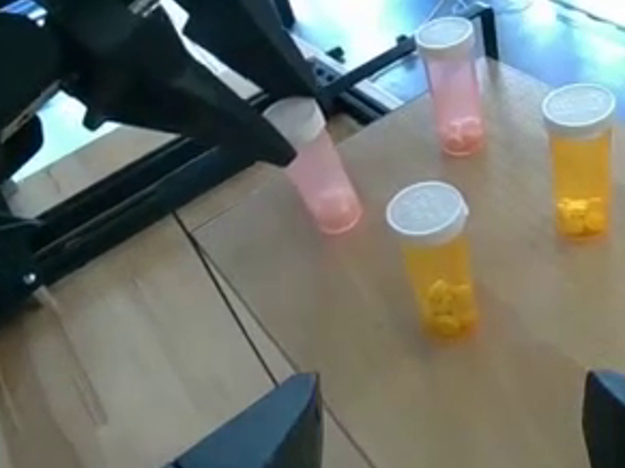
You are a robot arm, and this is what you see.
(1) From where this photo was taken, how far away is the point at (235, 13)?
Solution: 30.0 cm
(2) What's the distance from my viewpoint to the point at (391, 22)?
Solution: 249.6 cm
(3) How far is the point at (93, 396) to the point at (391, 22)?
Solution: 221.4 cm
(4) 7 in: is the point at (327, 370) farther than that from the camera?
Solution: yes
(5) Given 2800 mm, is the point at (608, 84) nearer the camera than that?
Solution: yes
